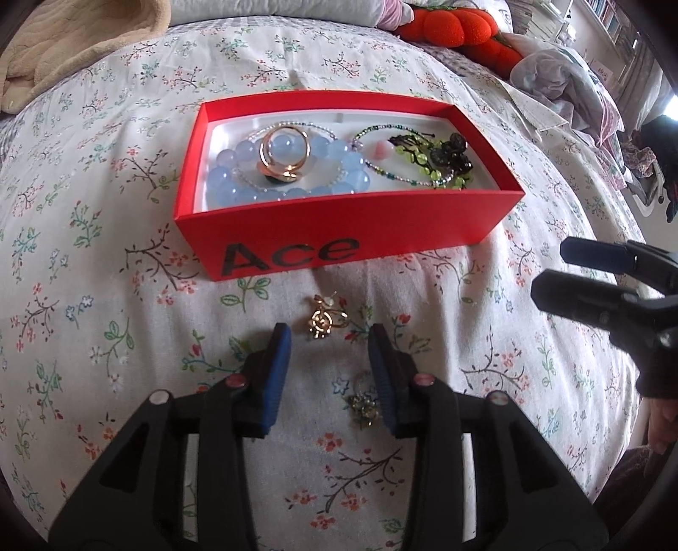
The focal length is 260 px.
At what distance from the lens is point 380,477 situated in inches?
3.69

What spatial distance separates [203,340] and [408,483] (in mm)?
126

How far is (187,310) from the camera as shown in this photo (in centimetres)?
11.7

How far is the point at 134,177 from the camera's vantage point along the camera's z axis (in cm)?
14.5

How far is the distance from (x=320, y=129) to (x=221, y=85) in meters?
0.218

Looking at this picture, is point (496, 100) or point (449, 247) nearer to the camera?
point (449, 247)

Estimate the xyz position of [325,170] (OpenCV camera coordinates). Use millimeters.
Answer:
(-1, -50, 129)

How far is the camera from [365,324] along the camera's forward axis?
5.21 inches

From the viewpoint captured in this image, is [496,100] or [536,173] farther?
[496,100]

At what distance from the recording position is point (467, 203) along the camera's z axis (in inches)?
4.49

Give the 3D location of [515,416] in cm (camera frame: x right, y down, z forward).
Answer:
(5.7, 4.5, 5.4)

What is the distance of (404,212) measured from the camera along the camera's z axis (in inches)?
4.38

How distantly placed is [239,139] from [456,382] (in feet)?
0.596

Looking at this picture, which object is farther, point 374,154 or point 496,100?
point 496,100

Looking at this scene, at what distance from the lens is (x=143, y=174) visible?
14.9cm

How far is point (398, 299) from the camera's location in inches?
5.26

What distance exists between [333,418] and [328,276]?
0.075 m
